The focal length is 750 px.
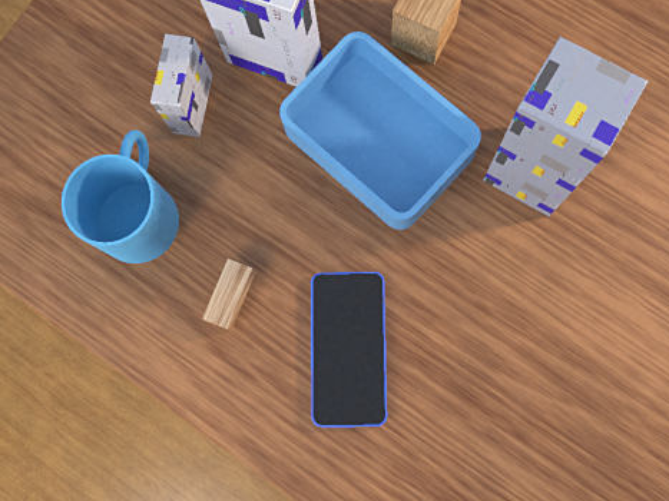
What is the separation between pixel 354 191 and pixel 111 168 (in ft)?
0.77

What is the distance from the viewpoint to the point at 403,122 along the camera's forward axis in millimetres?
775

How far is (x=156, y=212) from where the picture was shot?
0.70m

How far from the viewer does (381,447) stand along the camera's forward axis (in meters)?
0.71

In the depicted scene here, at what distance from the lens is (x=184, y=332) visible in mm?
747

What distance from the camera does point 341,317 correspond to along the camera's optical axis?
734 millimetres

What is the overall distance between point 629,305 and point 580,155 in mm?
212

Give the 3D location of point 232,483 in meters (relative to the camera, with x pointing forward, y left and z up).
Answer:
(1.501, 0.205, -0.469)

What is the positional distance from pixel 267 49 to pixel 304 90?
0.05 meters

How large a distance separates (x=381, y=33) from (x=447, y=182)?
0.598 feet

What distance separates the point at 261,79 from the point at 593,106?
360 mm

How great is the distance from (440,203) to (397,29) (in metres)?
0.18

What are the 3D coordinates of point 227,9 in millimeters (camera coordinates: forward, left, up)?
(676, 95, 213)

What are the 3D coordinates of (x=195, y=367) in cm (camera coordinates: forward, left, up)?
(74.0, 13.7, -11.5)

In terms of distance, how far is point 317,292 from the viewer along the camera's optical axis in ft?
2.43

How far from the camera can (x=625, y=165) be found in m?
0.76

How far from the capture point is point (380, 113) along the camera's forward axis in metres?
0.78

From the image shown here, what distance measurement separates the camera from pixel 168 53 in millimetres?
717
